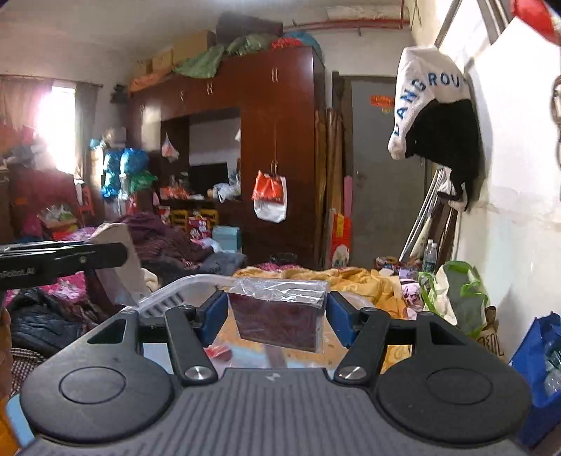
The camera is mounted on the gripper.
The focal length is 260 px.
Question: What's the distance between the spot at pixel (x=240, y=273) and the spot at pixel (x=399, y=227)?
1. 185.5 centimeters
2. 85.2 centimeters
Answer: 1

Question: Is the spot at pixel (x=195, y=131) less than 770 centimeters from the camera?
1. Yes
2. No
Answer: 1

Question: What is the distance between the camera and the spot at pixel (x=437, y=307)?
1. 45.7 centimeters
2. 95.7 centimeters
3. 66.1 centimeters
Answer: 3

